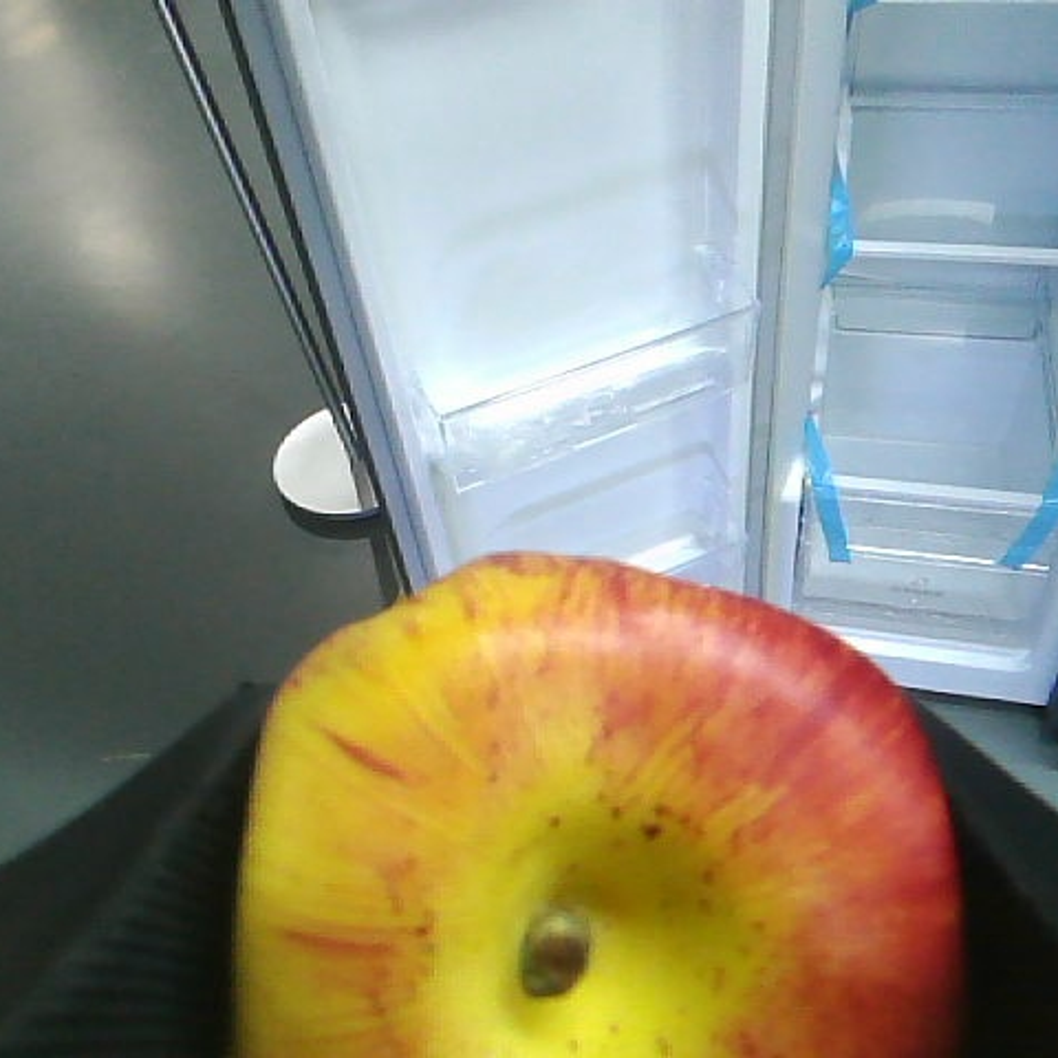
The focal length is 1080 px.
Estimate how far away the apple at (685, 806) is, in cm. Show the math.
True size ≈ 5.7 cm
Edges: (250, 806), (946, 806)
Size in the image = 946 - 250 = 696 px
Depth = focal length * true size / size in the image = 1080 * 5.7 / 696 = 8.8 cm
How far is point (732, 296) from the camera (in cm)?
88.9
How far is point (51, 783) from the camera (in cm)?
149.0
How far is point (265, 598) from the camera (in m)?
1.687
